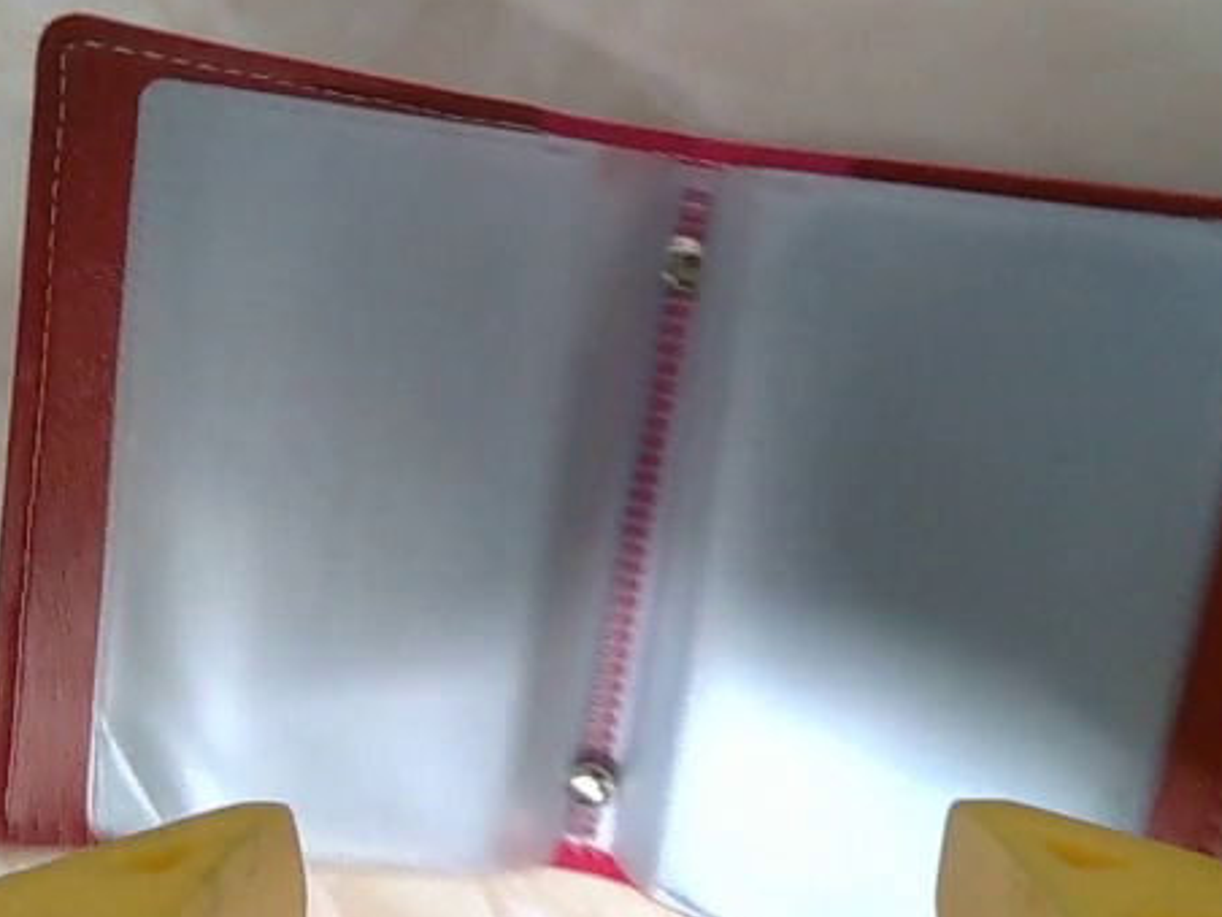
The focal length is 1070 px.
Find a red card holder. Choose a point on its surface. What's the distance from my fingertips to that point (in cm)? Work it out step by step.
Where the fingertips would meet: pixel (621, 854), depth ≈ 9.3 cm
Red card holder: pixel (166, 136), depth ≈ 12.3 cm
Ahead = object depth - fingertip depth = 12.3 - 9.3 = 3.0 cm
Right of the fingertips ≈ -5.3 cm
Down from the fingertips ≈ -7.2 cm
Distance = sqrt(ahead^2 + right^2 + down^2) = sqrt(3.0^2 + (-5.3)^2 + (-7.2)^2) = 9.4 cm
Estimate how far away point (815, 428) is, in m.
0.13
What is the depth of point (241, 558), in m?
0.13
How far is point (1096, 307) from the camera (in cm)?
11.0
